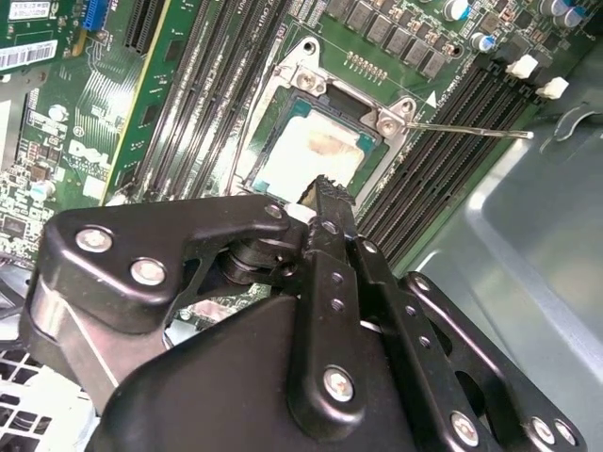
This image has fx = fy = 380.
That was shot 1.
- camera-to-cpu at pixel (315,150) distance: 18.7 cm
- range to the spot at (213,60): 16.8 cm
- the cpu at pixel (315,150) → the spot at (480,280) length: 10.5 cm
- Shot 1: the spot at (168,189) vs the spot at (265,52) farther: The spot at (168,189)
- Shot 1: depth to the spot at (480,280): 18.5 cm
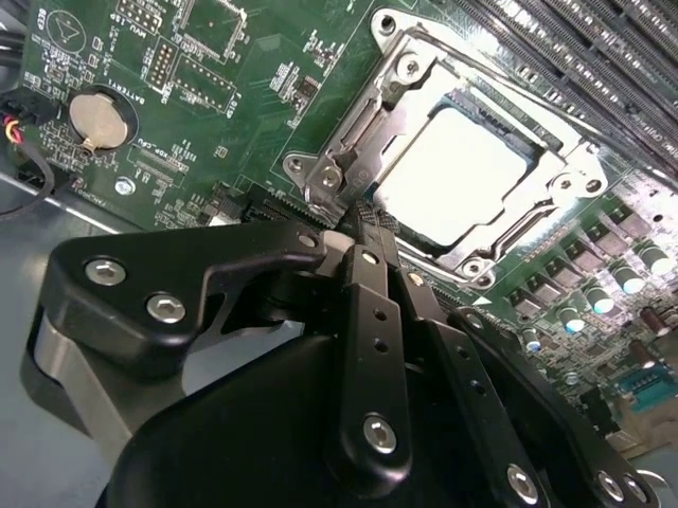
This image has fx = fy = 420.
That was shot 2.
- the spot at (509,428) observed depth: 7.6 cm
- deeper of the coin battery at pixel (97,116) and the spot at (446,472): The coin battery at pixel (97,116)
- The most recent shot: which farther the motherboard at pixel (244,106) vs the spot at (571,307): The spot at (571,307)
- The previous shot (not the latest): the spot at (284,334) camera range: 7.5 cm
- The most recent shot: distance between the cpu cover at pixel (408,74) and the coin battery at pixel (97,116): 10.6 cm
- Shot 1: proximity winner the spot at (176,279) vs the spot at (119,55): The spot at (176,279)
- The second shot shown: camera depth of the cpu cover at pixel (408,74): 12.9 cm
